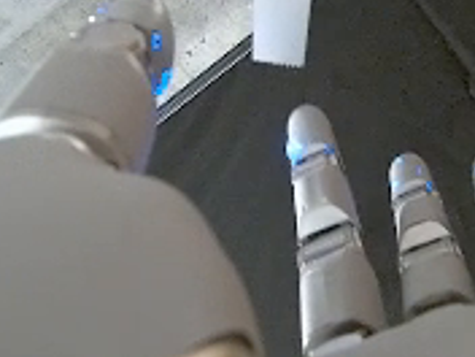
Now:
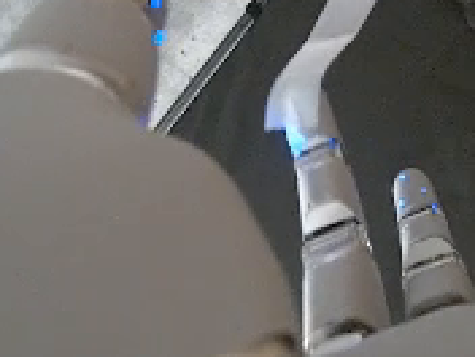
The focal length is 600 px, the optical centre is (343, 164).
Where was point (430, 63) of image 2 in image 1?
[425, 121]
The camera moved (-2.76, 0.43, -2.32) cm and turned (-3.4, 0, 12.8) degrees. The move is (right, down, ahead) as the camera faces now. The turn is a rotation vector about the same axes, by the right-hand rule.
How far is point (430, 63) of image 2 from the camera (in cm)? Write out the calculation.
In image 1: (425, 121)
Lens distortion: small, but non-square pixels can throw off triangulation
Estimated depth ≈ 75.2 cm
